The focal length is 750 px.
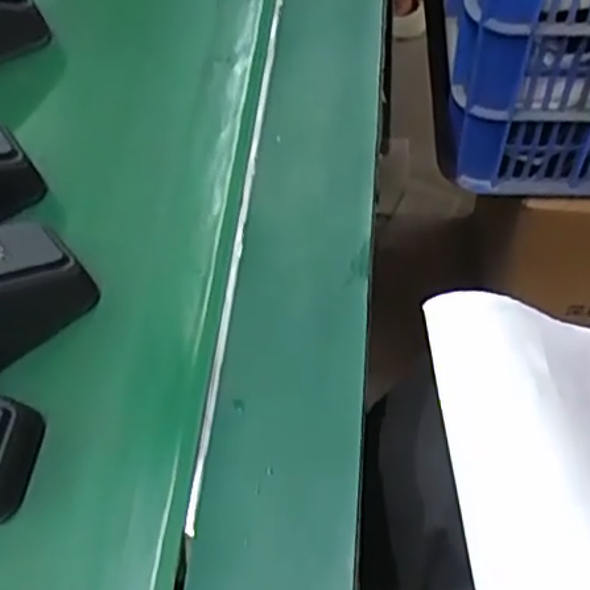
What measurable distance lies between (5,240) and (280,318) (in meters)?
0.10

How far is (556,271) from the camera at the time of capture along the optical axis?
0.83 metres

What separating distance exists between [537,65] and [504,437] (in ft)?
1.62

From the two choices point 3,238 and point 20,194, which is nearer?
point 3,238

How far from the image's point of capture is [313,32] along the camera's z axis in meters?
0.37

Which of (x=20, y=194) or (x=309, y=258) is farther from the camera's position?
(x=20, y=194)

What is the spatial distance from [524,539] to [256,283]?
0.14m

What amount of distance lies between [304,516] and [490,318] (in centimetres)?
8.9

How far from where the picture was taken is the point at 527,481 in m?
0.22

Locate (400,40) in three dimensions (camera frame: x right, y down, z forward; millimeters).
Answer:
(209, -478, 1453)

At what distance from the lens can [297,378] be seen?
0.877 feet

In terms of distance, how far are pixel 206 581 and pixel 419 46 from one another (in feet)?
4.44

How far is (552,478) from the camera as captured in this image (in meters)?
0.22

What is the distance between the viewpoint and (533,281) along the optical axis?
2.758ft

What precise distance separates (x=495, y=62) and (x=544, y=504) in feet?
1.60

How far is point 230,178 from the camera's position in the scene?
33.4 centimetres

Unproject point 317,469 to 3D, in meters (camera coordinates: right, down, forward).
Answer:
(0.008, 0.059, 0.247)

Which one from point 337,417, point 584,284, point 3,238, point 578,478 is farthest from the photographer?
point 584,284

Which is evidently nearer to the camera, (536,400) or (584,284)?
(536,400)

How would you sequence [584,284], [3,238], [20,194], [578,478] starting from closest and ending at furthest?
[578,478], [3,238], [20,194], [584,284]

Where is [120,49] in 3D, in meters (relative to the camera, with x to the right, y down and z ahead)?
(-0.254, -0.367, 1.219)

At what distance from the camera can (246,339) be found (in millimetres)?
277

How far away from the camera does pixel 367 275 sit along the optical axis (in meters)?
0.29
